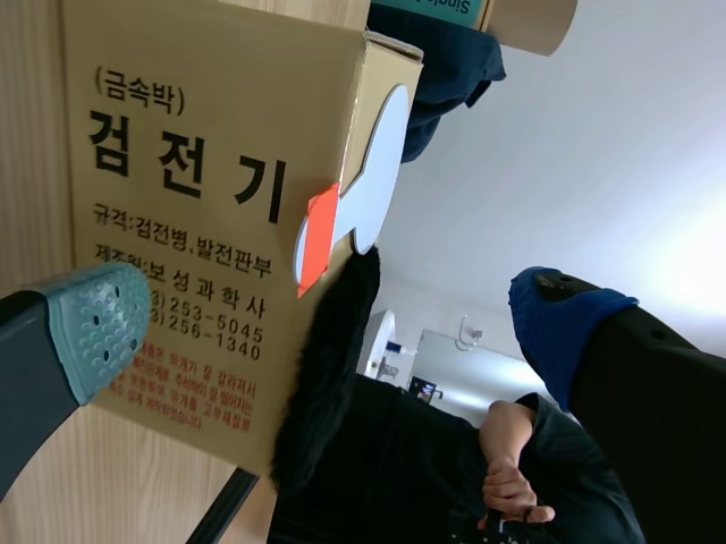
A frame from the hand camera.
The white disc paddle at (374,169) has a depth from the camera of 6.6 inches.
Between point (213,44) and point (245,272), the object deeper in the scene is point (245,272).
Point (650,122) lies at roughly 42.8 inches from the camera.
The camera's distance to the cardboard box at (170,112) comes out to 5.5 inches.
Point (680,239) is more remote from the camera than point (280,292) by 50.1 inches.
